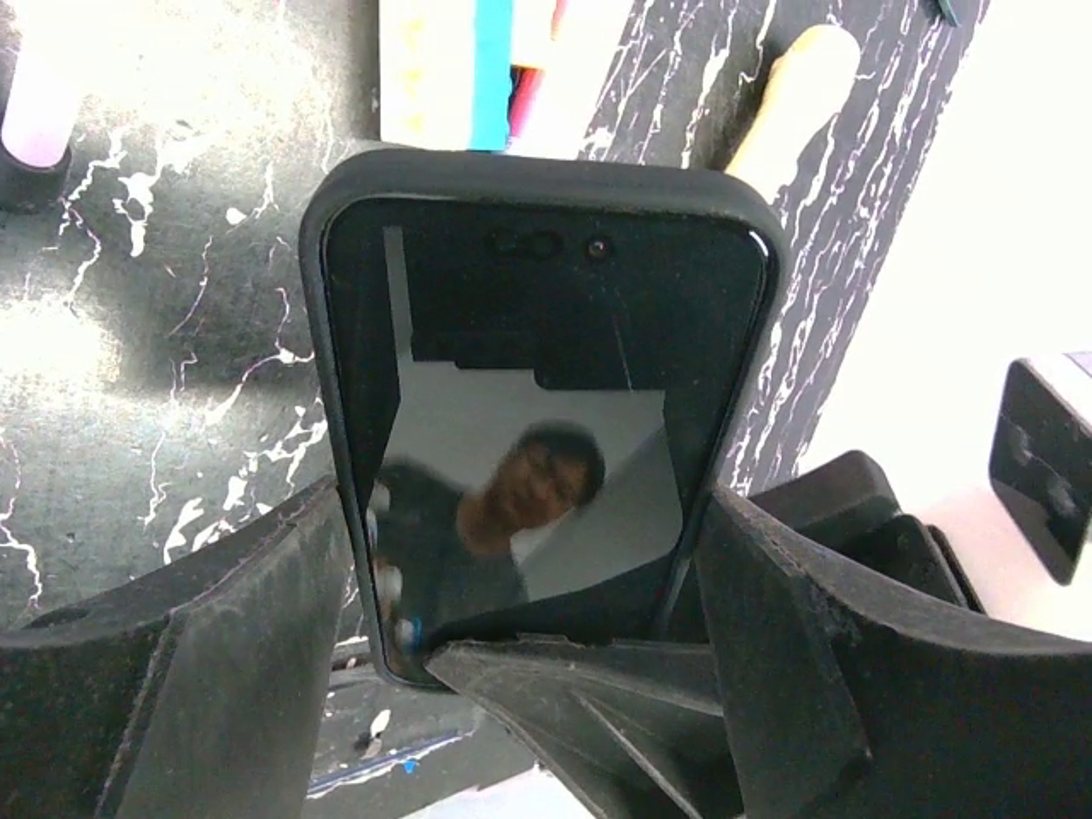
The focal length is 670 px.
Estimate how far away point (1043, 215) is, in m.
0.61
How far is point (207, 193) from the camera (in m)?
0.23
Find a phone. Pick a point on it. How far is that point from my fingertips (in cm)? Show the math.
Where the fingertips would meet: pixel (525, 496), depth ≈ 14.9 cm
Phone: pixel (536, 328), depth ≈ 11.2 cm
Ahead = object depth - fingertip depth = 11.2 - 14.9 = -3.7 cm
Right of the fingertips ≈ 0.2 cm
Down from the fingertips ≈ -3.3 cm
Straight-line distance = √(ahead² + right² + down²) = √((-3.7)² + 0.2² + (-3.3)²) = 5.0 cm
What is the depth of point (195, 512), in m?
0.27
